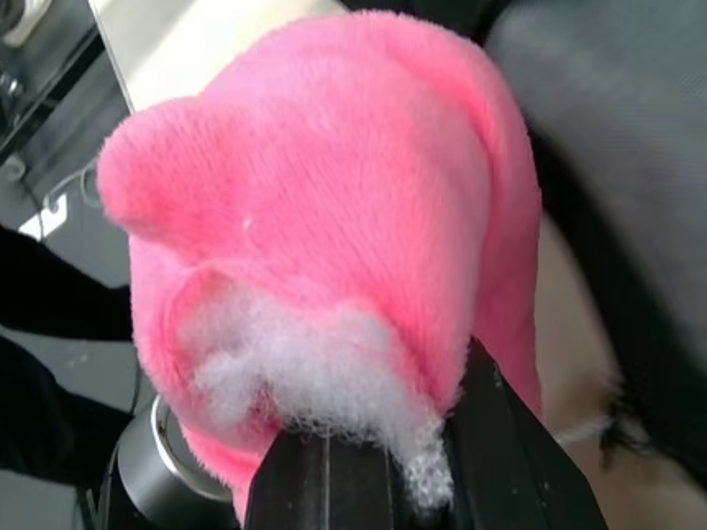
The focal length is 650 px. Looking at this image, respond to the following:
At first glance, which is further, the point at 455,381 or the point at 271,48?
the point at 271,48

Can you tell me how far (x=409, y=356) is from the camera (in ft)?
0.210

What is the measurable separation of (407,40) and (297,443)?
62mm

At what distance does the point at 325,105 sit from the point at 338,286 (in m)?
0.022

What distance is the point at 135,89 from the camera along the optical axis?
0.310m

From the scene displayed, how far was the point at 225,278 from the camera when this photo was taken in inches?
2.59

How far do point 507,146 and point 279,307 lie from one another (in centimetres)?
4.9

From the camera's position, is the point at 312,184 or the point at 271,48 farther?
the point at 271,48

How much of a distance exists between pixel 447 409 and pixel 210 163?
35 mm

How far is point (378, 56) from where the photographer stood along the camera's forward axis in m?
0.087

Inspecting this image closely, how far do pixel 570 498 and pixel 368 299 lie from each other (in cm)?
2.7

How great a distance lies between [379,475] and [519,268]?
53mm

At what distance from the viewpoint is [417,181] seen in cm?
6.8

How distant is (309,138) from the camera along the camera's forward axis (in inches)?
2.74

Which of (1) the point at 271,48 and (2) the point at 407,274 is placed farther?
(1) the point at 271,48

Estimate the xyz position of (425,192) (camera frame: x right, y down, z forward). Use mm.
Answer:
(7, -7, 68)

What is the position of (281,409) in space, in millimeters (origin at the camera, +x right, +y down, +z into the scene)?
(-7, 15, 65)

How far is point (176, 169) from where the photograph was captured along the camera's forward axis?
0.067 metres

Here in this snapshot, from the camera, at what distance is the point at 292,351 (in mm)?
63

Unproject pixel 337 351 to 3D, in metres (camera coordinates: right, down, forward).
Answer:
(-0.002, 0.008, 0.062)

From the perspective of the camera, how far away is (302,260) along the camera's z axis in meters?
0.065
